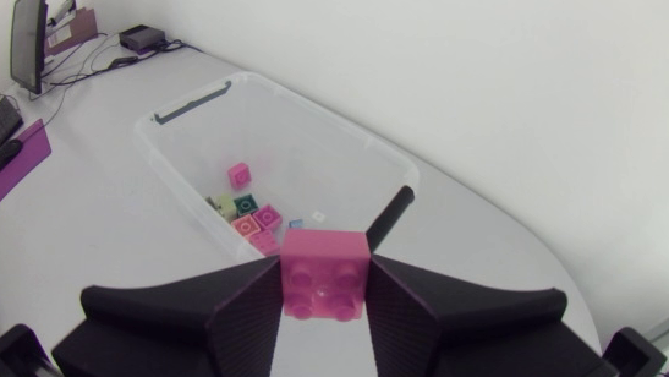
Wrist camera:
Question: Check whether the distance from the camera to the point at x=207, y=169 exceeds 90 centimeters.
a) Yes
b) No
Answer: b

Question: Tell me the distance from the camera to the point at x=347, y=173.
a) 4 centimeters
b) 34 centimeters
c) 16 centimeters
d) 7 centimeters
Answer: b

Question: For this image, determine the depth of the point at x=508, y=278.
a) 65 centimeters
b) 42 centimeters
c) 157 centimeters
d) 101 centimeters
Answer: b

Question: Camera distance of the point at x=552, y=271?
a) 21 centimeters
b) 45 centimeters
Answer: b

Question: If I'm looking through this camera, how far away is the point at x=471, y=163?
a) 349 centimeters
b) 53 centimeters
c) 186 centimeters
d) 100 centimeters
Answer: b

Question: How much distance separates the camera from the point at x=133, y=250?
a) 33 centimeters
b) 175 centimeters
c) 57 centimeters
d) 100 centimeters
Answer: a

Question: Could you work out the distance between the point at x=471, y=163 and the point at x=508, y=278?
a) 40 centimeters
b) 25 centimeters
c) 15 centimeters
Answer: b

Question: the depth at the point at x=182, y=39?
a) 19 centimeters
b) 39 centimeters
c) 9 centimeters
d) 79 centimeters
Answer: d

